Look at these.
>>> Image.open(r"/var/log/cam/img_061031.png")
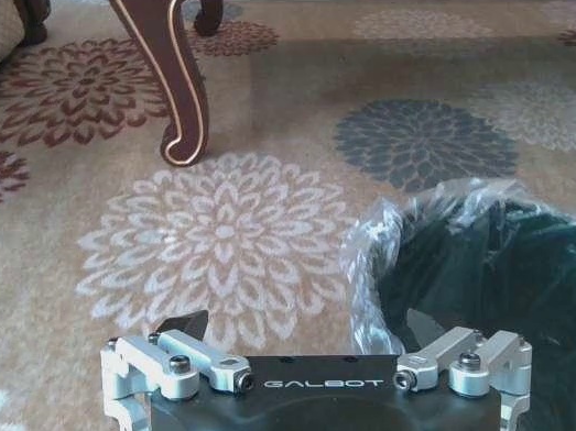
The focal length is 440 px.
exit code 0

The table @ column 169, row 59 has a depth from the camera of seventy centimetres.
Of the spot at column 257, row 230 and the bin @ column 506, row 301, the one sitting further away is the spot at column 257, row 230.
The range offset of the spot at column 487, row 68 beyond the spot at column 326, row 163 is thirty-four centimetres.
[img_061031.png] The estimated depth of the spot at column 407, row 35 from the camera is one hundred thirty-seven centimetres.
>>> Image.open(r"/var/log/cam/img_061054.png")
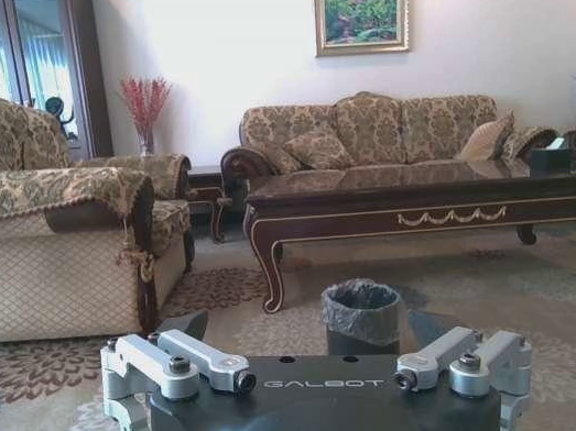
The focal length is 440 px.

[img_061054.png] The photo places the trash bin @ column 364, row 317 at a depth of one hundred sixteen centimetres.
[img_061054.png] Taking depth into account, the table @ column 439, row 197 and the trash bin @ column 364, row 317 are eighty-two centimetres apart.
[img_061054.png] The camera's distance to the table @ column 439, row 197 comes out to one hundred seventy-seven centimetres.
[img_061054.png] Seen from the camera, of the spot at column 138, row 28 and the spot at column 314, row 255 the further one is the spot at column 138, row 28.
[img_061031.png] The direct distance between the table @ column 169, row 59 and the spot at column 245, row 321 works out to forty-three centimetres.
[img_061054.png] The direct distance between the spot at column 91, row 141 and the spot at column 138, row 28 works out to one hundred three centimetres.
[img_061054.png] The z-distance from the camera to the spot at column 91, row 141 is three hundred thirty-one centimetres.
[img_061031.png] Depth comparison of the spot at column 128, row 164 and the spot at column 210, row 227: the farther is the spot at column 128, row 164.
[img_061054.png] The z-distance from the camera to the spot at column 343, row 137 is three hundred forty-six centimetres.
